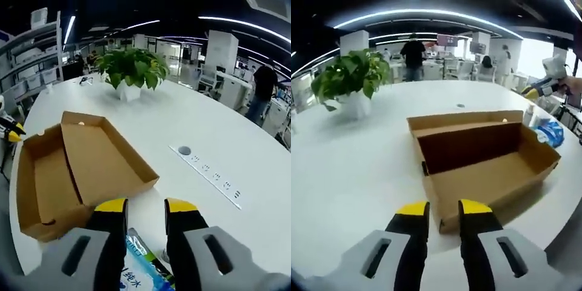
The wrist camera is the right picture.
Query: Depth reading at the brown cardboard shoe box @ (487, 169)?
Result: About 28.4 centimeters from the camera.
Query: Depth reading at pixel (422, 106)?
Result: About 55.7 centimeters from the camera.
Query: Depth reading at pixel (387, 100)?
Result: About 62.8 centimeters from the camera.
Query: Depth reading at the potted green plant @ (352, 78)?
Result: About 33.5 centimeters from the camera.
